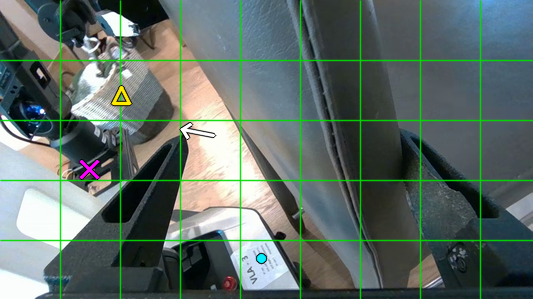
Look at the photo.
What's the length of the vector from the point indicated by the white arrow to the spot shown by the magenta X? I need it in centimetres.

Approx. 92.2 cm

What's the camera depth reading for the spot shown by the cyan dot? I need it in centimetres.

Approx. 51.8 cm

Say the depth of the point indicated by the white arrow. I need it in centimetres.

Approx. 138.5 cm

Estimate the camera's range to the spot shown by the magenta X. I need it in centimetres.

Approx. 48.2 cm

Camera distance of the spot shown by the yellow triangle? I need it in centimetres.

Approx. 117.1 cm

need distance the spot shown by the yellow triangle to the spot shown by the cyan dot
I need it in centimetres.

Approx. 101.5 cm

